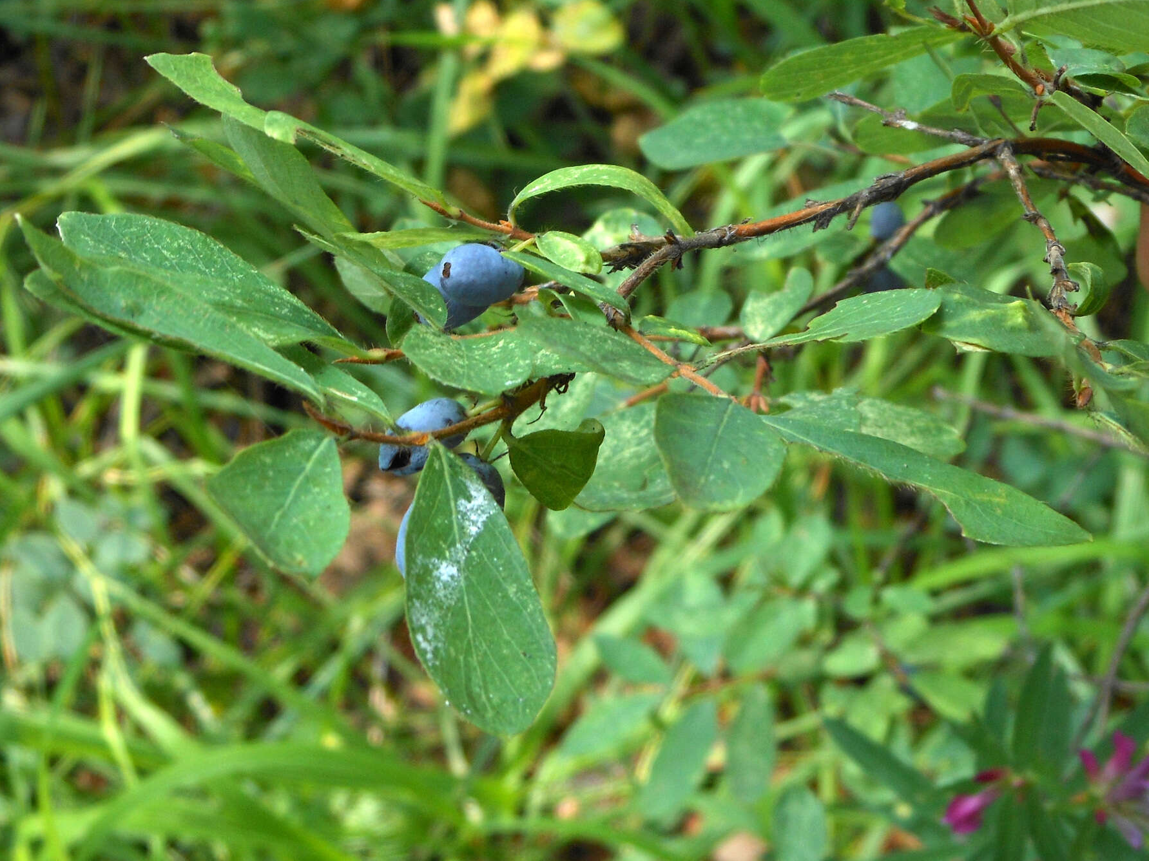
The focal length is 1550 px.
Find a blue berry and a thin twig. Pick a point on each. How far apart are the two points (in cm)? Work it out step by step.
Blue berry: pixel (476, 276), depth ≈ 21.1 cm
Thin twig: pixel (457, 429), depth ≈ 20.3 cm
Gap across the image ≈ 2.1 cm
Depth gap = 21.1 − 20.3 = 0.8 cm
Straight-line distance = √(gap across the image² + depth gap²) = √(2.1² + 0.8²) = 2.2 cm
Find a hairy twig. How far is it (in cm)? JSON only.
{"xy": [823, 211], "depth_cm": 22.0}
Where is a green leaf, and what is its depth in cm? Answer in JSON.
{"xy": [943, 483], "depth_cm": 18.8}
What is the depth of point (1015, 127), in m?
0.237
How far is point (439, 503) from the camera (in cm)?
19.3
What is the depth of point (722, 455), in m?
0.185
